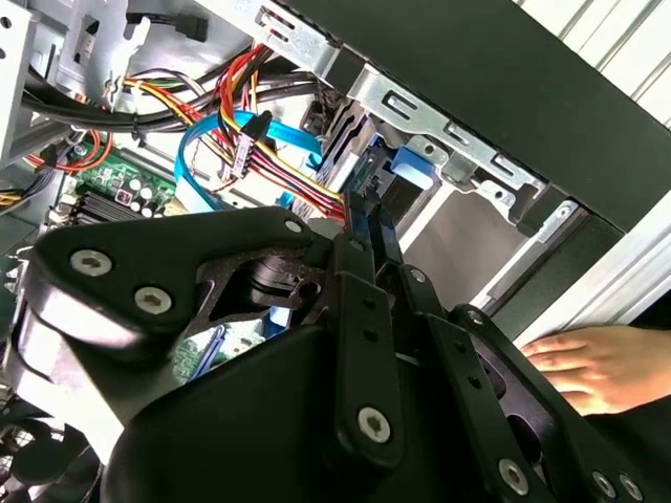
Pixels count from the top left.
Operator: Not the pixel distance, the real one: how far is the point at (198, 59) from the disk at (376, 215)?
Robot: A straight line from the point at (198, 59) to the disk at (376, 215) would be 20.9 centimetres long.
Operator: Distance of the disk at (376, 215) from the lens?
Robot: The estimated depth of the disk at (376, 215) from the camera is 15.3 centimetres.
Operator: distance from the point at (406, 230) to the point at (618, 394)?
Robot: The straight-line distance between the point at (406, 230) and the point at (618, 394) is 34.3 centimetres.
